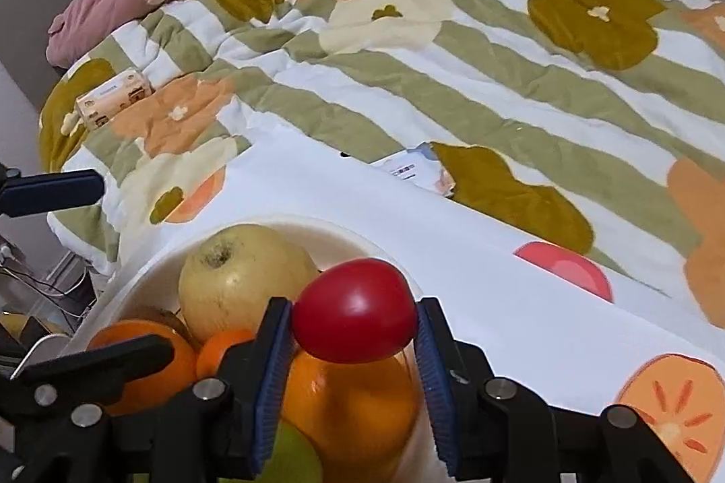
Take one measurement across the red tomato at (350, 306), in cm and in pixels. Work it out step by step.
Real size: about 2.9 cm
Edge pixels: (337, 266), (369, 361)
Size in the image = sqrt((369 - 337)^2 + (361 - 266)^2) = 100 px
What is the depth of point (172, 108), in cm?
71.9
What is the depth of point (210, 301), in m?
0.173
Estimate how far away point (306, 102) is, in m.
0.645
